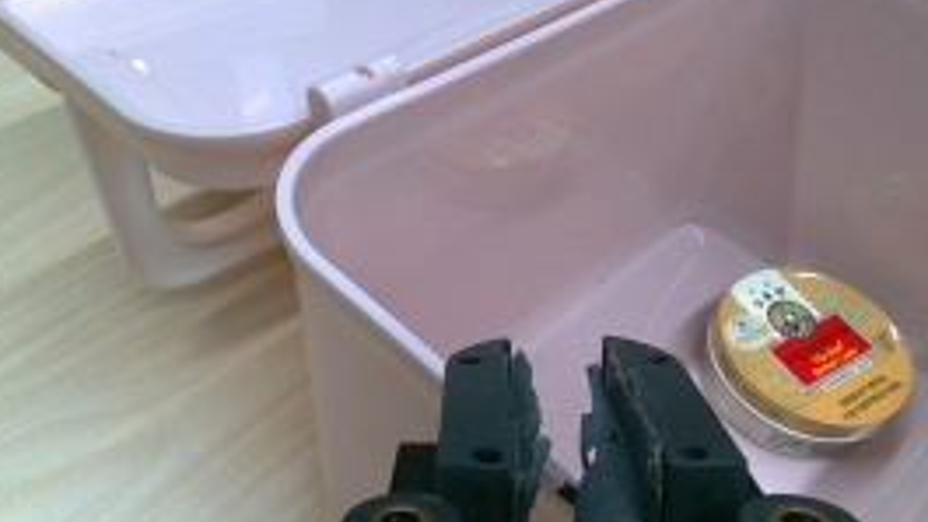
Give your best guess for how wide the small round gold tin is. Roughly 0.068 m.
